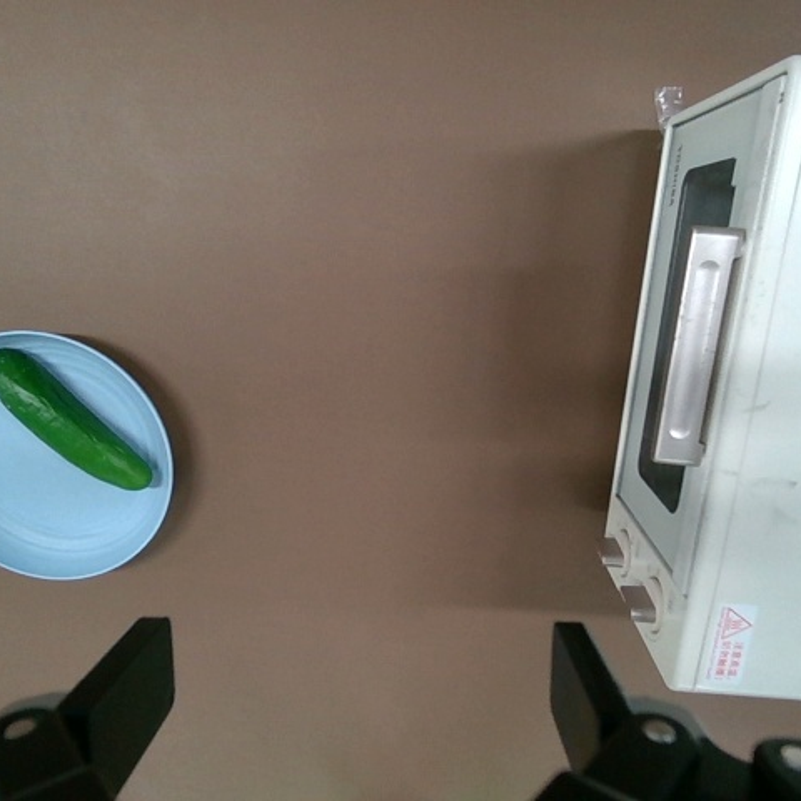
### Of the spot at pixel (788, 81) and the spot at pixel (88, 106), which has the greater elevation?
It's the spot at pixel (788, 81).

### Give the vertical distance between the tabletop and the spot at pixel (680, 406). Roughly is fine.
It's 19 centimeters up.

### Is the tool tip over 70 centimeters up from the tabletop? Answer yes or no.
No

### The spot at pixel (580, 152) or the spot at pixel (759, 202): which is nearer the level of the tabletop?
It's the spot at pixel (580, 152).

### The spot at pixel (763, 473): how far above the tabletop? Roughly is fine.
Its height is 21 centimeters.

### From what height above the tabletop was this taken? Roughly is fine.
It's 54 centimeters up.

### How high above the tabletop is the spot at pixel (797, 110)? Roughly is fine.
Its height is 20 centimeters.

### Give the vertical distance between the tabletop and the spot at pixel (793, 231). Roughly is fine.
Its height is 21 centimeters.

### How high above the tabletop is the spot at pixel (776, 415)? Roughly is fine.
It's 21 centimeters up.

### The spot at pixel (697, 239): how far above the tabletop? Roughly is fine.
It's 19 centimeters up.

